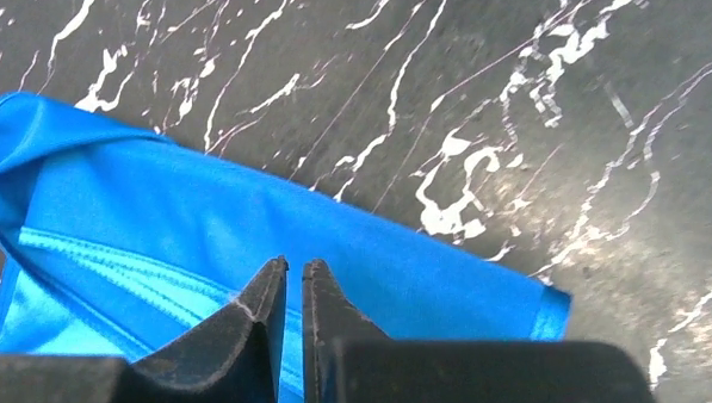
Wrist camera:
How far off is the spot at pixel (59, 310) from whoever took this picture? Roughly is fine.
The depth is 25cm.
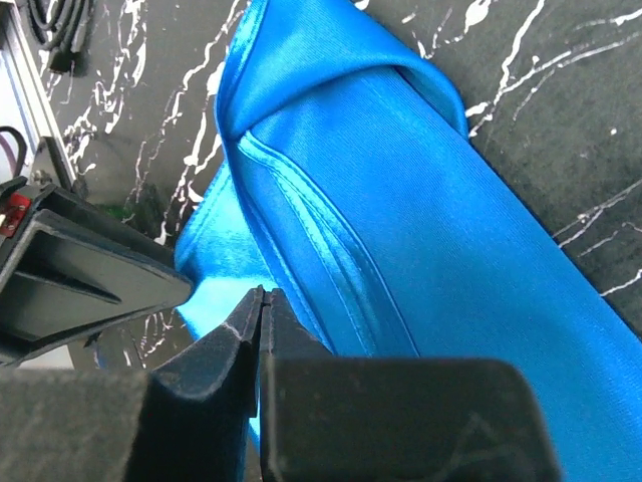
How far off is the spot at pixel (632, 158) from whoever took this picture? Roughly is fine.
The depth is 12cm.
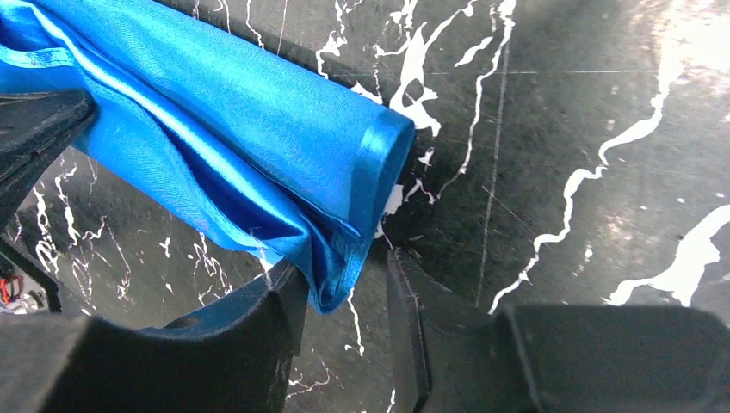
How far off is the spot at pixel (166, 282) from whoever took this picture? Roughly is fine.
The depth is 24cm.
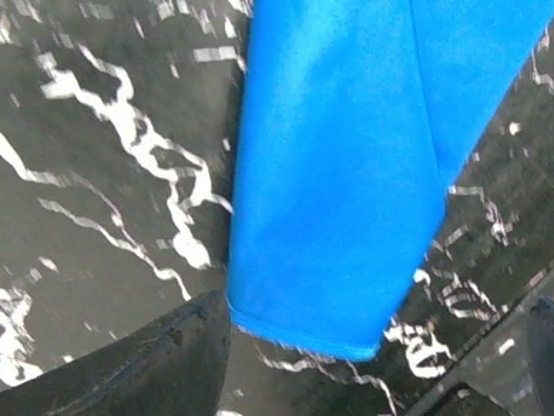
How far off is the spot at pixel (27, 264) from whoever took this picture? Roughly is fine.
The depth is 30cm.
